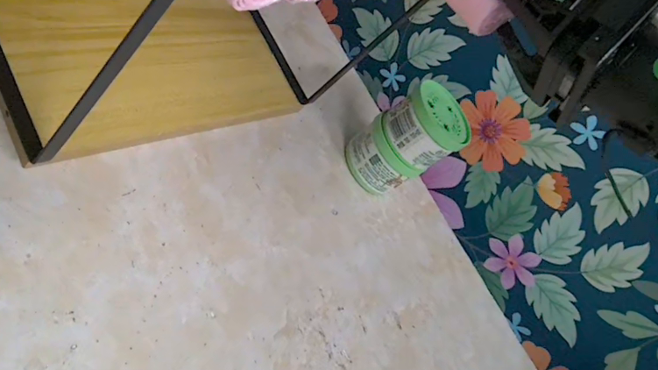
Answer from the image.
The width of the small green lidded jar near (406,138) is 6.5 centimetres.
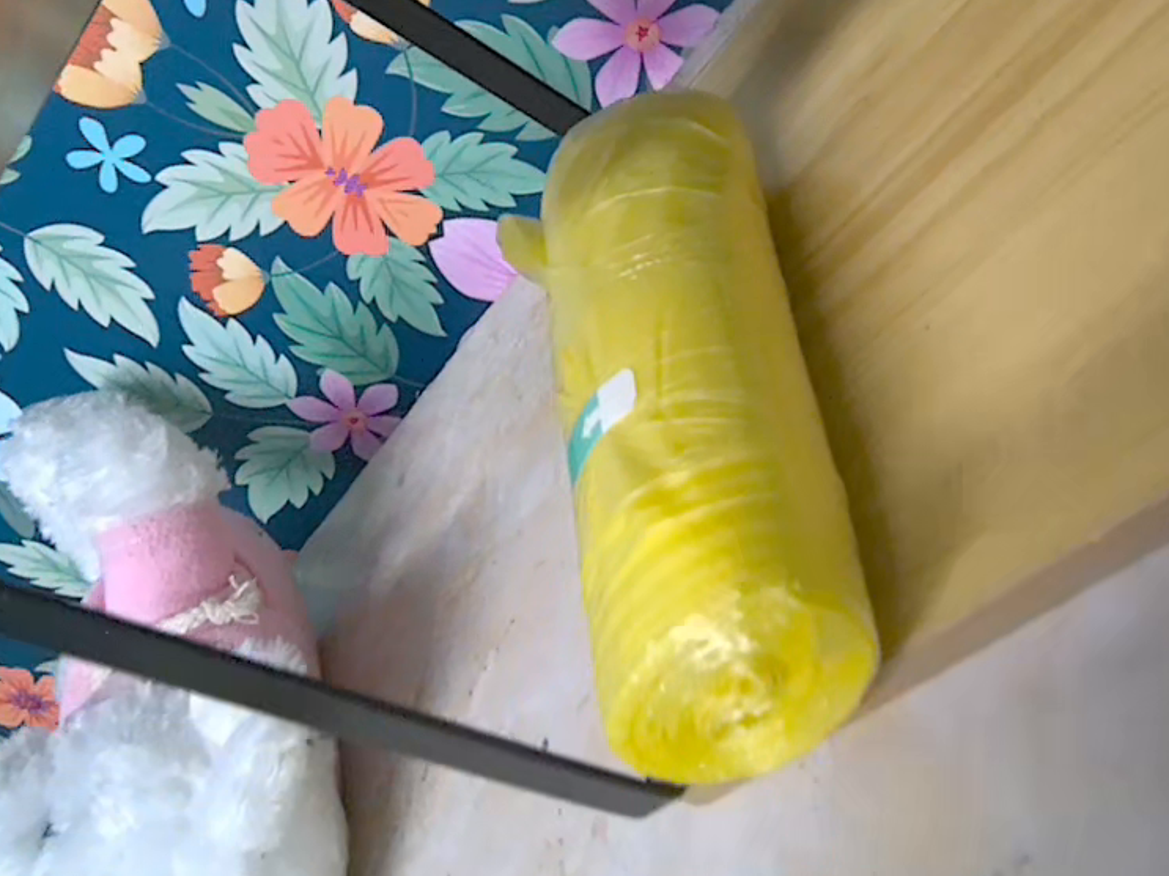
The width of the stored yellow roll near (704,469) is 4.6 centimetres.
